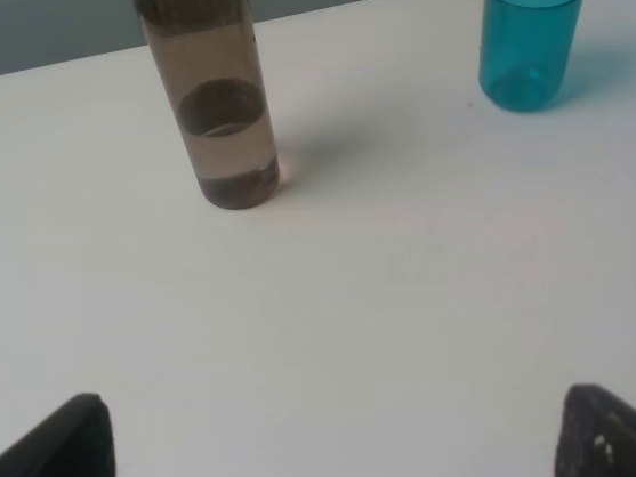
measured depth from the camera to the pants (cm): can't see any pants
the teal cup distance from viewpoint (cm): 48.5
